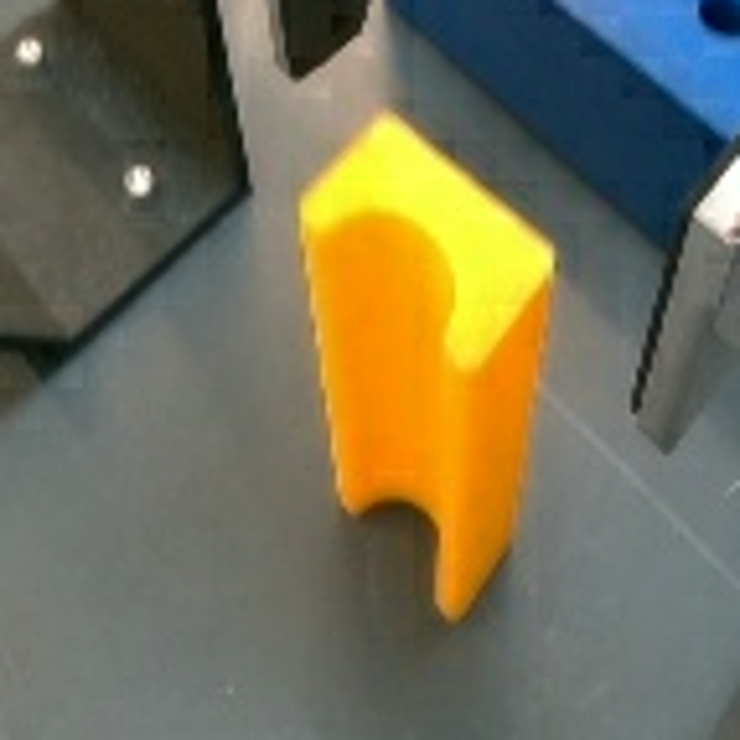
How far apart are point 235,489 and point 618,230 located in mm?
152

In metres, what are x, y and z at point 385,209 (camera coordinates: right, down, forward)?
(0.004, -0.025, 0.167)

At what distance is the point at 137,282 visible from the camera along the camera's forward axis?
0.284 meters

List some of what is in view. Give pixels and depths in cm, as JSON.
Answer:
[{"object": "dark grey floor", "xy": [163, 701], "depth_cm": 22.9}]

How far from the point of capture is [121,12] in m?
0.300

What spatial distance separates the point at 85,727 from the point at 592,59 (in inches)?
8.65

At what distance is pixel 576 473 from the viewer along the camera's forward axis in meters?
0.250

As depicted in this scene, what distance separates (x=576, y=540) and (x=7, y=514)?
173mm

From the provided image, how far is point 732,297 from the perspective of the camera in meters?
0.105

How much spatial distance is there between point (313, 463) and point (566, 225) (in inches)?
4.51

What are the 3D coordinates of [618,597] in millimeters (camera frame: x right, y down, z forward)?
(73, 50, 232)

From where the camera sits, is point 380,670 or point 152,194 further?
point 152,194

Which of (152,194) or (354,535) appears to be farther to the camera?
(152,194)

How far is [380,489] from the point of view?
0.242 m

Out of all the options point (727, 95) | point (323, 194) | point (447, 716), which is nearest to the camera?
point (323, 194)

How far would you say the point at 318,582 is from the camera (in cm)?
24.1

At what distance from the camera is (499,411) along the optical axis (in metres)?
0.172

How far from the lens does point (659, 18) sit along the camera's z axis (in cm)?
26.2
